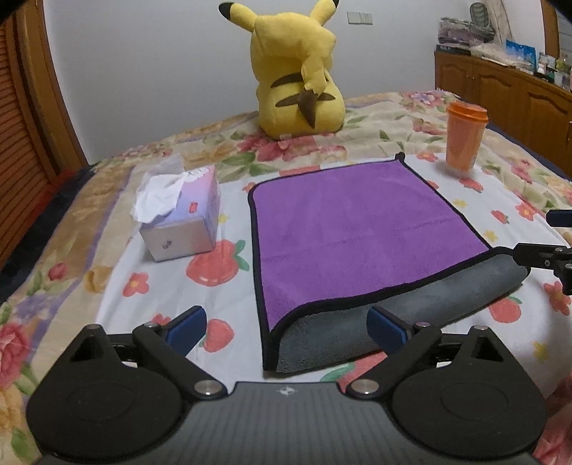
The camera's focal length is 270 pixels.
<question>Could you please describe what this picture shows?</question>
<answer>A gripper is positioned in front of a table with a floral covering, on which a partly folded cloth, a tissue box, a cup and a plush toy have been placed.</answer>
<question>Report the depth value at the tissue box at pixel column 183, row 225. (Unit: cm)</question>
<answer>Roughly 30.4cm</answer>
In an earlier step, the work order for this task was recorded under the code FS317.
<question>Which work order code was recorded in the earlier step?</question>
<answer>The recorded work order code was FS317.</answer>
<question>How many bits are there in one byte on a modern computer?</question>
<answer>Eight bits</answer>
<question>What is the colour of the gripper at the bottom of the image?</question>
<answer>The gripper is black.</answer>
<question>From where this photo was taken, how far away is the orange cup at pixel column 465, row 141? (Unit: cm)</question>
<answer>Roughly 36.3cm</answer>
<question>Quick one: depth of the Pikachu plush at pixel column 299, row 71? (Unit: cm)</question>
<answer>Roughly 55.0cm</answer>
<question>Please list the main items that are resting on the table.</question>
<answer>Plush toy, cloth, cup, tissue box</answer>
